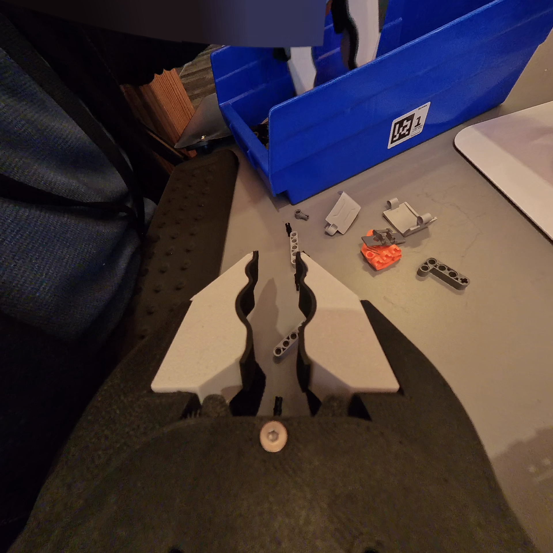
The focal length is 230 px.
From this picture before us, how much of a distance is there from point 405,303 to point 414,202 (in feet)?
0.357

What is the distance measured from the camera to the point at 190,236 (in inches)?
9.62

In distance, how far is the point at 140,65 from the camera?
0.324m

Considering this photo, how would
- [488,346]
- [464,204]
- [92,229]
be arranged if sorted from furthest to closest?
[464,204] → [92,229] → [488,346]

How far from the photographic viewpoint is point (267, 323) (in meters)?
0.196

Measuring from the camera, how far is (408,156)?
0.842 ft

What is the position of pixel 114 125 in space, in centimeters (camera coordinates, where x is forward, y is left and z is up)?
(27.0, 18.9, 17.6)

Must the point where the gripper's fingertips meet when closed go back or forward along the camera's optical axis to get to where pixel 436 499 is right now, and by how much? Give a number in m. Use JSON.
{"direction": "back", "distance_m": 0.111}

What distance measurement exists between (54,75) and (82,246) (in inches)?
5.51

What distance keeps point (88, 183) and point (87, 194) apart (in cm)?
1.3

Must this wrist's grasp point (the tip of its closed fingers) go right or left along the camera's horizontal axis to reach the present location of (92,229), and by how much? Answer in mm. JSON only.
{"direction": "left", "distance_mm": 148}

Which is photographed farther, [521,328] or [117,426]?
[521,328]

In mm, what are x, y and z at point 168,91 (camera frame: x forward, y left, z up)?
(536, 250, 427)

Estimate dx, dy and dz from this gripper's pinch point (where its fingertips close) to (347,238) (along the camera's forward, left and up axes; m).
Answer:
(0.068, -0.067, 0.021)

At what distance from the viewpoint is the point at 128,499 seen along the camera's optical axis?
41mm

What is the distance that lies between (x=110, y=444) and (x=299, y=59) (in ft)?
0.931

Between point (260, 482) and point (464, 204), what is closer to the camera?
point (260, 482)

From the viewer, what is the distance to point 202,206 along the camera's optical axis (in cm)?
27.3

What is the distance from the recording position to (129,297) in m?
0.219

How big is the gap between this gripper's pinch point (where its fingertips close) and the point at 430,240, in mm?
139

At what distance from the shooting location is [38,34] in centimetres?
19.9

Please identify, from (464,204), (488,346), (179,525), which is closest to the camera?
(179,525)

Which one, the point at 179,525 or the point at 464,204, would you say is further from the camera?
the point at 464,204

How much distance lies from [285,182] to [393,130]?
11.9 cm

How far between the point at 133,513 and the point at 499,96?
411 mm

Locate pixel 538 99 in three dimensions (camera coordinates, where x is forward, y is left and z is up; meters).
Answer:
(0.251, -0.283, 0.191)

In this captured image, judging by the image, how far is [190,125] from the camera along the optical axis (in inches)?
15.61
